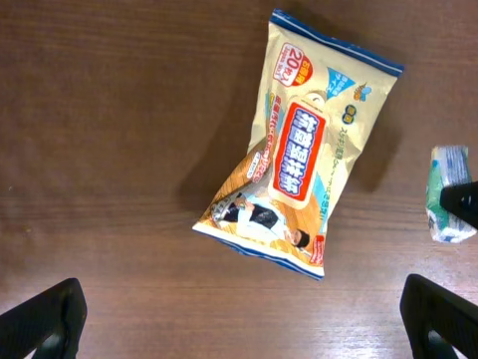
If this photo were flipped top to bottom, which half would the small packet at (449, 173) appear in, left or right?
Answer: right
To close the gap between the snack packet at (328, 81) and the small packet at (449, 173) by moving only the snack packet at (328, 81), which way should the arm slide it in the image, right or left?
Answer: right
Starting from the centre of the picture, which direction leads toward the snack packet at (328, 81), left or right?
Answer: right
